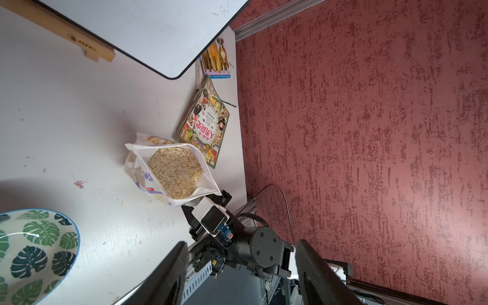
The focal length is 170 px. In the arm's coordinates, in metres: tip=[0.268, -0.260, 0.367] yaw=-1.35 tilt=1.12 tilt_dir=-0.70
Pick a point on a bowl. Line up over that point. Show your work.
Bowl: pixel (39, 235)
Where the gripper would land: (55, 198)
Gap right in the image ≈ -0.015 m
Gap up in the image ≈ -0.050 m
Image right, in the arm's axes = (cos(yaw), sin(yaw)) = (cos(-1.35), sin(-1.35)) = (0.219, -0.976)
Image up, in the arm's axes = (-sin(yaw), cos(yaw)) = (0.976, 0.219)
Move = gap right * image right + gap up * image up = -0.015 * (0.219, -0.976) + (-0.050) * (0.976, 0.219) = (-0.052, 0.004) m
Goal = tip + move = (0.268, -0.260) + (-0.052, 0.004) = (0.216, -0.256) m
Distance to move = sqrt((-0.052)^2 + 0.004^2) = 0.052 m
Lined up already (within 0.02 m)? 0.052 >= 0.02, so no
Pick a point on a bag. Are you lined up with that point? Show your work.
Bag: pixel (204, 186)
Where the gripper would land: (55, 198)
Gap right in the image ≈ 0.144 m
Gap up in the image ≈ 0.014 m
Image right, in the arm's axes = (cos(yaw), sin(yaw)) = (cos(-1.35), sin(-1.35)) = (0.219, -0.976)
Image up, in the arm's axes = (-sin(yaw), cos(yaw)) = (0.976, 0.219)
Move = gap right * image right + gap up * image up = 0.144 * (0.219, -0.976) + 0.014 * (0.976, 0.219) = (0.045, -0.137) m
Goal = tip + move = (0.268, -0.260) + (0.045, -0.137) = (0.313, -0.397) m
Distance to move = sqrt(0.045^2 + (-0.137)^2) = 0.144 m
Lined up (within 0.02 m)? 0.144 >= 0.02, so no
